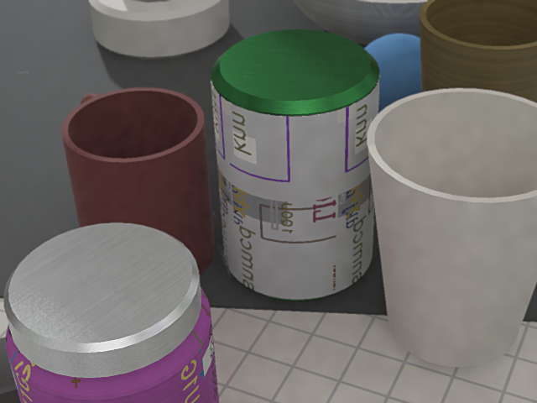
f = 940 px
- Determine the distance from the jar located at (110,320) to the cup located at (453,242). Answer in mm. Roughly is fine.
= 139
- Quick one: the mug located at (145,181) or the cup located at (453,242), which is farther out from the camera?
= mug
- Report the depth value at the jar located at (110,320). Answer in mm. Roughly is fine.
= 296
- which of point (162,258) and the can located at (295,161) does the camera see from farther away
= can located at (295,161)
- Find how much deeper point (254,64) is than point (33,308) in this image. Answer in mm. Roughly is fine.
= 111
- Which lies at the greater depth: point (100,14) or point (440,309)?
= point (100,14)
